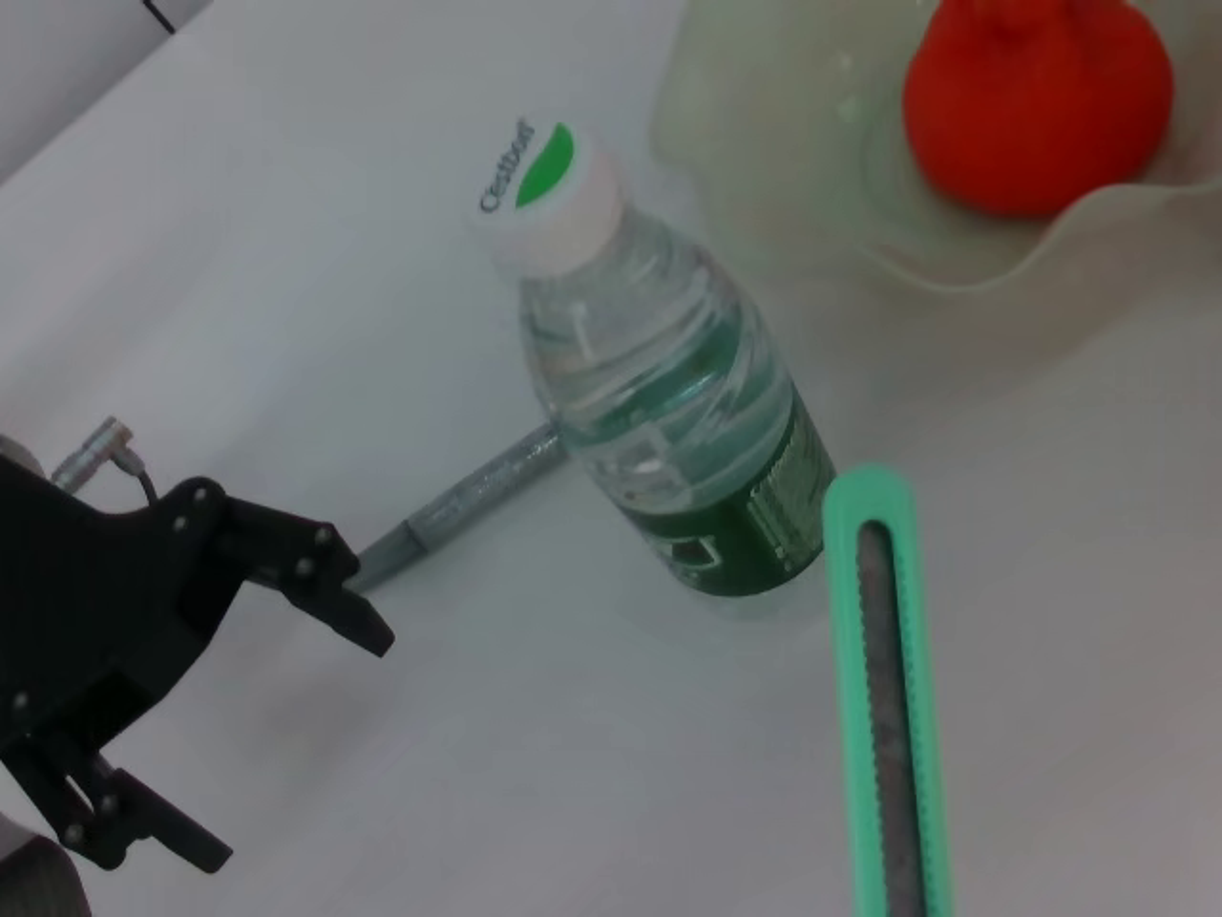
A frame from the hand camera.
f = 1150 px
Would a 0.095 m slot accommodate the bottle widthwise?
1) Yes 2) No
1) Yes
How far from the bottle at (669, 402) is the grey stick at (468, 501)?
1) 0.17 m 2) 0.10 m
1) 0.17 m
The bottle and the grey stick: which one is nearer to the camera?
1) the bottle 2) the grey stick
1) the bottle
